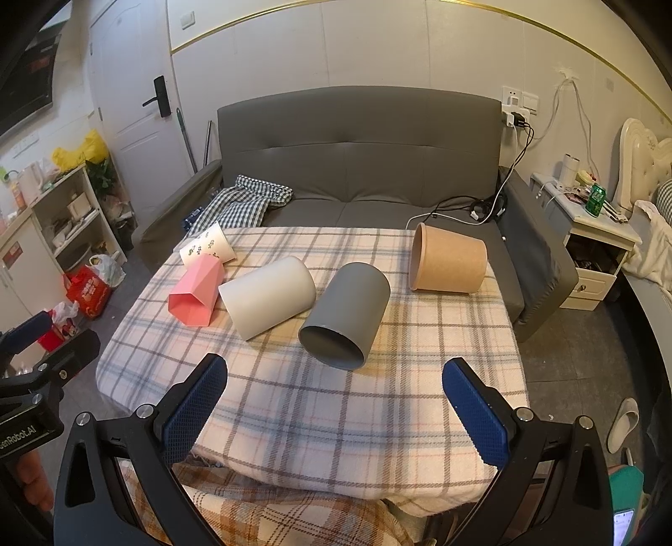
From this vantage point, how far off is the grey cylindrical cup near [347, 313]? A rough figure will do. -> ~24 centimeters.
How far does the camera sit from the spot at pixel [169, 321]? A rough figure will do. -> ~33 centimeters.
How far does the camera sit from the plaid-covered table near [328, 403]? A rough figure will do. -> ~24 centimeters.
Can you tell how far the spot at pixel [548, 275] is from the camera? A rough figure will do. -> ~48 centimeters.
